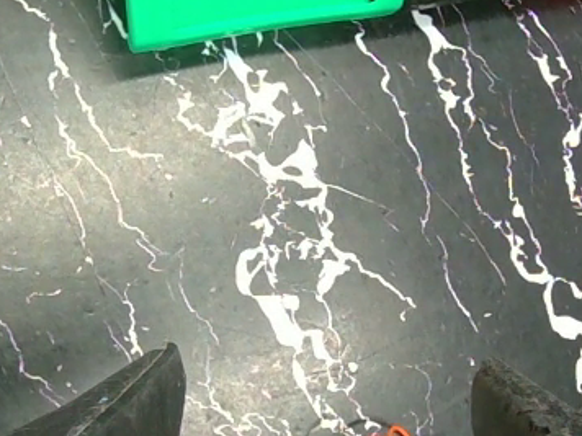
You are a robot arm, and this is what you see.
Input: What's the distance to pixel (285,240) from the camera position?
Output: about 32.1 centimetres
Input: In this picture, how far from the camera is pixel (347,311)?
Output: about 32.8 centimetres
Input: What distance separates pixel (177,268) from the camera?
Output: about 30.3 centimetres
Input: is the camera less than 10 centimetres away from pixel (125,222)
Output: no
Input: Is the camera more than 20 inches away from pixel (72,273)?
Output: no
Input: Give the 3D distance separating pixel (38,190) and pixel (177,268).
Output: about 6.3 centimetres
